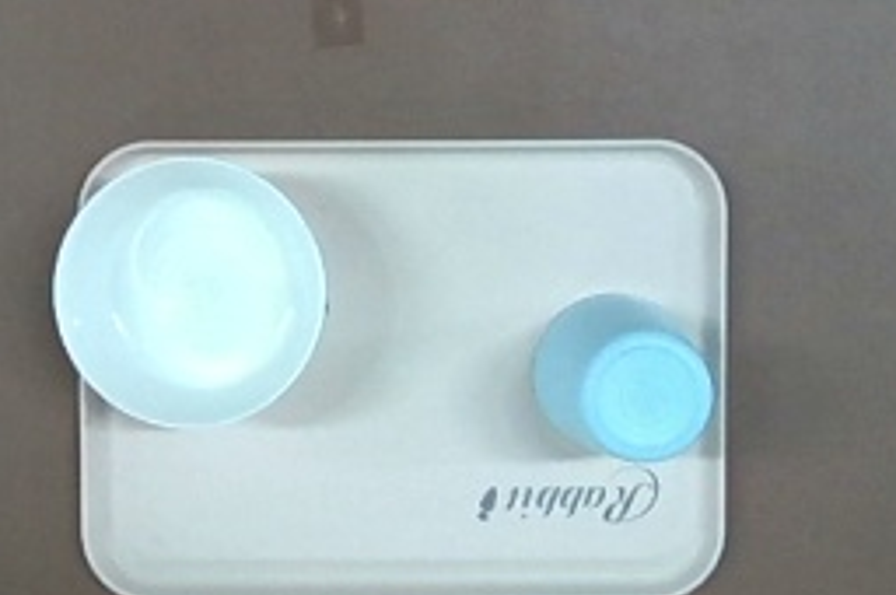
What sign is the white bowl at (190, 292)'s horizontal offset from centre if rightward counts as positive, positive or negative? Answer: negative
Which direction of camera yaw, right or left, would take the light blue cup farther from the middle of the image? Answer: left
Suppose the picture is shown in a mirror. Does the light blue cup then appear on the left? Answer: yes
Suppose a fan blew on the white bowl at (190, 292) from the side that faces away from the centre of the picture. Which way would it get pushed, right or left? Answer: right
